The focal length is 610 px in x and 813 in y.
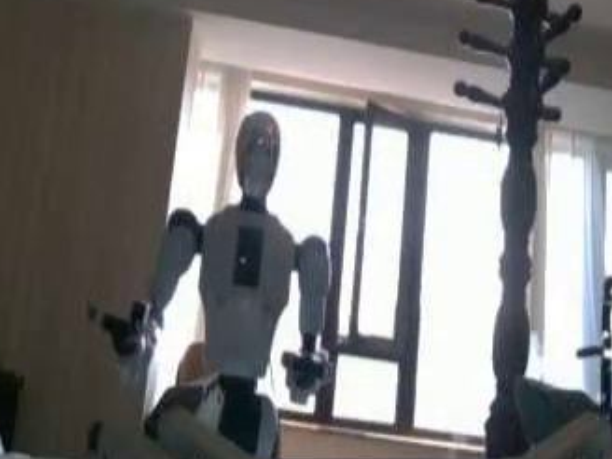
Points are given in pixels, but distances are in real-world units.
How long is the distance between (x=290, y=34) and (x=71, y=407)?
1985mm

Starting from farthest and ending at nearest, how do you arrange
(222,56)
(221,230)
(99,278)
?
(222,56) > (99,278) > (221,230)

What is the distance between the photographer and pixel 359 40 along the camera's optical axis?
356.5 centimetres

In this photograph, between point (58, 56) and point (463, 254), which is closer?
point (58, 56)

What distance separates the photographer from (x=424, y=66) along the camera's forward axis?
3735 millimetres

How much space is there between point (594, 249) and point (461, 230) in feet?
3.295

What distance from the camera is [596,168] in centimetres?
467.6

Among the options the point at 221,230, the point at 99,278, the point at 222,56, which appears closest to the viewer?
the point at 221,230

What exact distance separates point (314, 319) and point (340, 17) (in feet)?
6.488

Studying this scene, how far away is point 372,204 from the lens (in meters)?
4.714

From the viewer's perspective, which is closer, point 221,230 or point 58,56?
point 221,230

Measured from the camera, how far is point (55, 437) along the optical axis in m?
3.276

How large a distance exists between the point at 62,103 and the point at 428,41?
214.8cm

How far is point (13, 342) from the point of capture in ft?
10.972

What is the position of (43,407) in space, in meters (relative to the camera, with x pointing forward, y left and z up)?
(3.302, 1.386, -0.704)

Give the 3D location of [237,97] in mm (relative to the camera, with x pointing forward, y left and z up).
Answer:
(4580, 513, 746)

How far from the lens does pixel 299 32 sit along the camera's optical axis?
357.7 cm

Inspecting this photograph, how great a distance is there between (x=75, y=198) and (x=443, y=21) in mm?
2272

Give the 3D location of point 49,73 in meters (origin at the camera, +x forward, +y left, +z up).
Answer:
(3.533, 1.478, 0.677)

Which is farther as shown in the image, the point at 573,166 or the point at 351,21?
the point at 573,166

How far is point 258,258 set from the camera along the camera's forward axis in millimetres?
1832

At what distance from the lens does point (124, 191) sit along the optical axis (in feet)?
11.497

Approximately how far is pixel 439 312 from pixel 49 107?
2917mm
